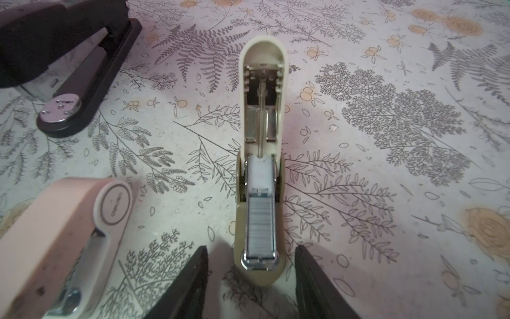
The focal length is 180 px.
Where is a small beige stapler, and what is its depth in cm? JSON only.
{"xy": [259, 245], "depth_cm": 8.7}
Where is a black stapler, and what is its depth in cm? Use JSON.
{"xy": [41, 29], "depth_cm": 11.5}
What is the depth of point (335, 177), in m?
0.122
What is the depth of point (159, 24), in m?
0.217
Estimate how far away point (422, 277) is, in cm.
9.5
